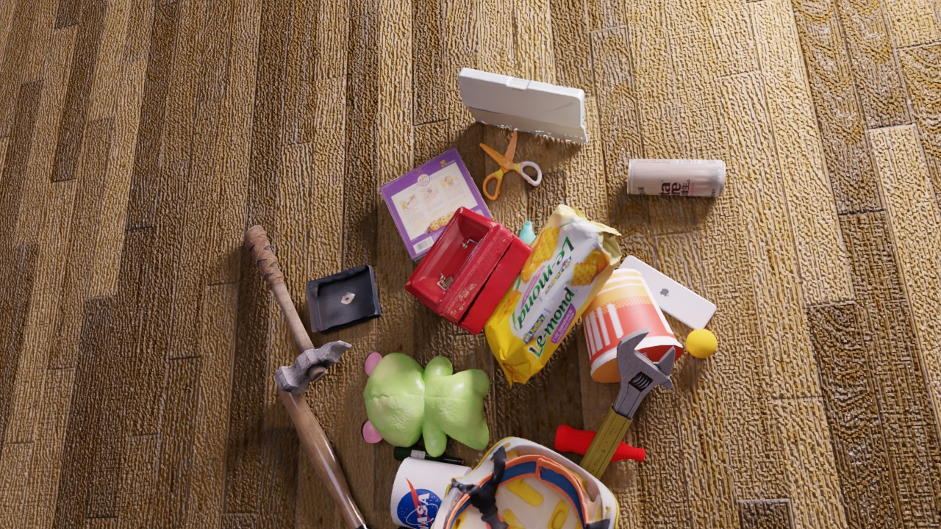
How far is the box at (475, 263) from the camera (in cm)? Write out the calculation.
Edges: (500, 223), (439, 316)
Real span ≈ 16.1 cm
Span in pixels = √((500 − 439)² + (316 − 223)²) = 111 px
Focal length ≈ 670 px
Depth = focal length × real span / span in pixels = 670 × 16.1 / 111 = 97.2 cm
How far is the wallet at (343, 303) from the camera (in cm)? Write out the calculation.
Edges: (308, 309), (376, 288)
Real span ≈ 11.5 cm
Span in pixels = √((376 − 308)² + (309 − 288)²) = 71 px
Depth = focal length × real span / span in pixels = 670 × 11.5 / 71 = 108.5 cm
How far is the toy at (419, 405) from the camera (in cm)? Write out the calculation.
Edges: (363, 391), (489, 391)
Real span ≈ 18.1 cm
Span in pixels = 489 − 363 = 126 px
Depth = focal length × real span / span in pixels = 670 × 18.1 / 126 = 96.2 cm
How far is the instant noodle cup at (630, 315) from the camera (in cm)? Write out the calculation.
Edges: (619, 268), (656, 361)
Real span ≈ 13.7 cm
Span in pixels = √((656 − 619)² + (361 − 268)²) = 100 px
Depth = focal length × real span / span in pixels = 670 × 13.7 / 100 = 91.8 cm
